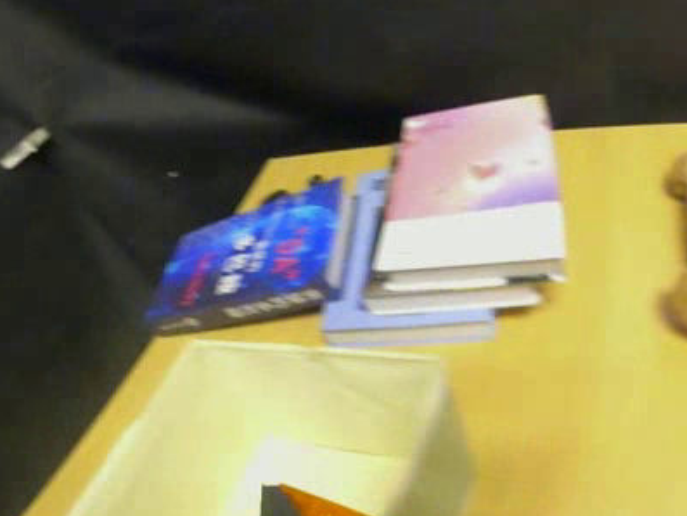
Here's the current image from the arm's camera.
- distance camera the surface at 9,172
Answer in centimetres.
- 87.1 cm.
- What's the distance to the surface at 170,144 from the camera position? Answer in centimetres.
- 94.5 cm.
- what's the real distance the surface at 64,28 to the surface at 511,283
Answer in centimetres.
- 78.9 cm.
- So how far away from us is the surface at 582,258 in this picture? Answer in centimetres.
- 52.7 cm.
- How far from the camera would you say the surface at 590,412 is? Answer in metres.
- 0.412 m.
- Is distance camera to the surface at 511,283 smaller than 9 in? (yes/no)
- No.
